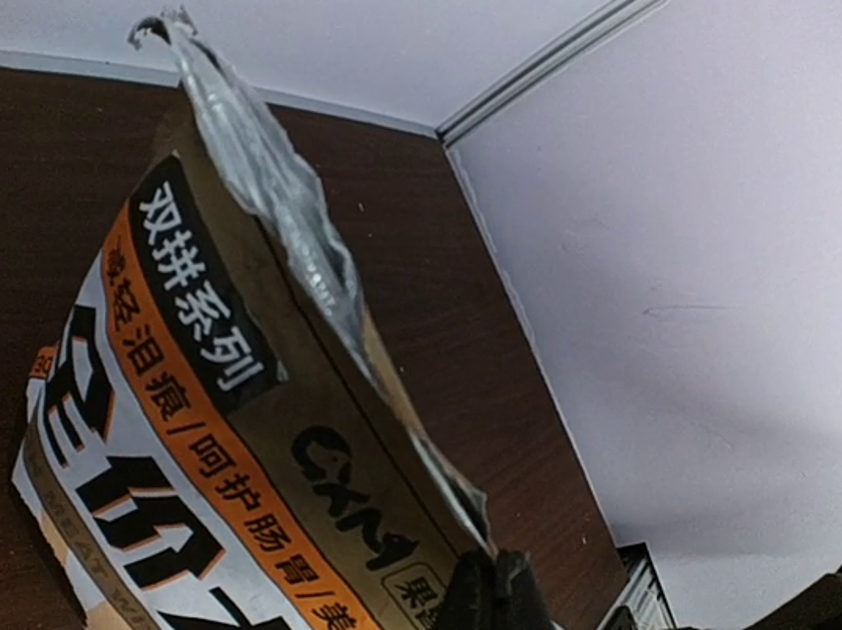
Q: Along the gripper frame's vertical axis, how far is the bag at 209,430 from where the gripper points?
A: Up 17 mm.
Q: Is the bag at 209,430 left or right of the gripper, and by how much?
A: Left 64 mm.
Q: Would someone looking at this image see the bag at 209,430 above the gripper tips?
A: Yes.
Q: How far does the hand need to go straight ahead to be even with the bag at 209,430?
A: 21 mm.
